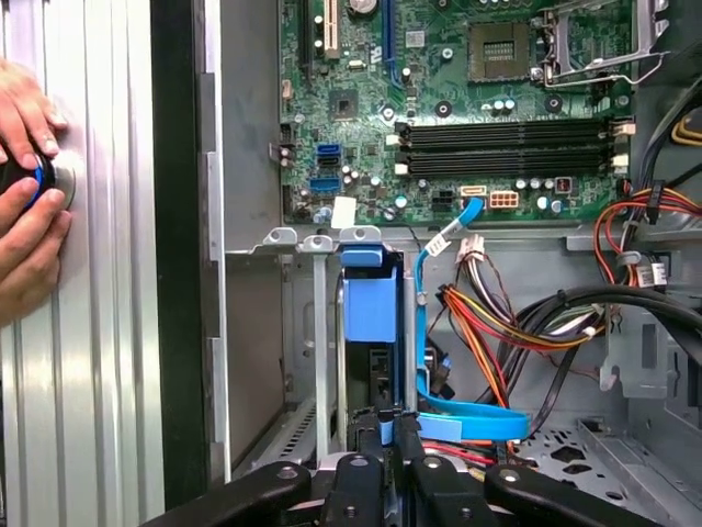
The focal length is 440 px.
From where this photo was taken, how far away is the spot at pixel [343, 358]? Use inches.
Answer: 7.4 in
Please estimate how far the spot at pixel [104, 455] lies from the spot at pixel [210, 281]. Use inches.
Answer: 11.8 in
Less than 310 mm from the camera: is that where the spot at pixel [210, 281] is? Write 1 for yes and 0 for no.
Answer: 1
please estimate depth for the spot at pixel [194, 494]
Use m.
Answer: 0.177 m
